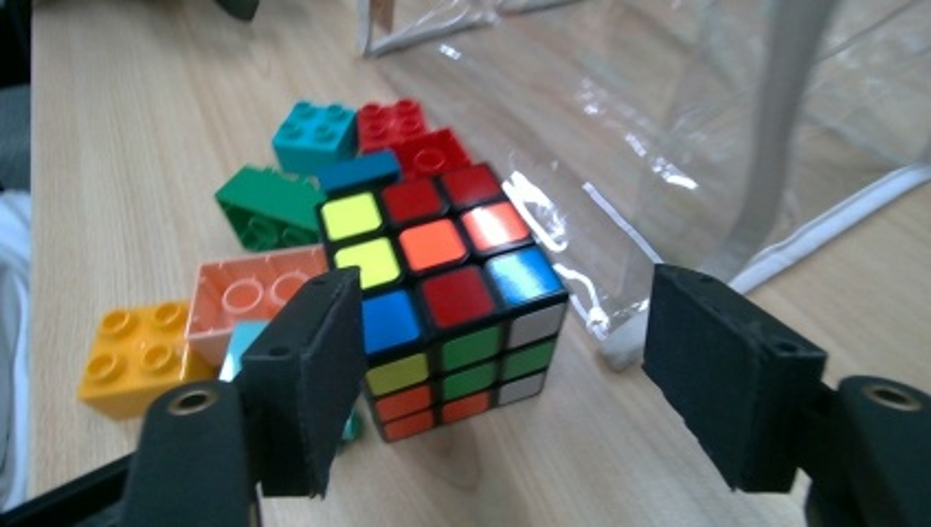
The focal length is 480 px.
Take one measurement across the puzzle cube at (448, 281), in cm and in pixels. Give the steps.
Physical size: about 7.5 cm
Endpoints: (421, 179), (483, 408)
Size in the image = sqrt((483 - 421)^2 + (408 - 179)^2) = 237 px
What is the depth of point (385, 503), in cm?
14.2
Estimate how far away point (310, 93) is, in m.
0.274
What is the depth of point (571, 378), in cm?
16.6
